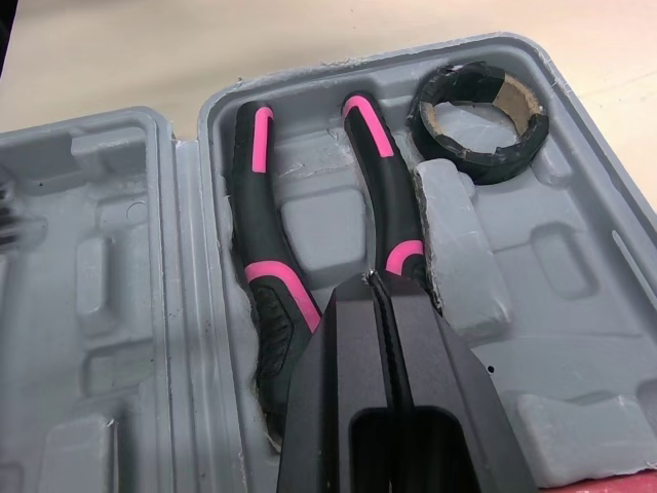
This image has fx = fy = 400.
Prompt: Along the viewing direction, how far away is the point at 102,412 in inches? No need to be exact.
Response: 4 inches from the camera.

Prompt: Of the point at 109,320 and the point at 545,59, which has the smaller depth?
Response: The nearer one is the point at 109,320.

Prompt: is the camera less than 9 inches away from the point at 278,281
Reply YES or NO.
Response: YES.

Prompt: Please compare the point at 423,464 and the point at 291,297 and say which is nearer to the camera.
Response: The nearer one is the point at 423,464.

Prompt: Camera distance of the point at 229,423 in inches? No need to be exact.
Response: Estimated at 4 inches.

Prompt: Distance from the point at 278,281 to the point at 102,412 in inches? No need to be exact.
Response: Close to 2 inches.

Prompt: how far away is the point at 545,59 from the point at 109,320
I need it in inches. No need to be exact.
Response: roughly 6 inches

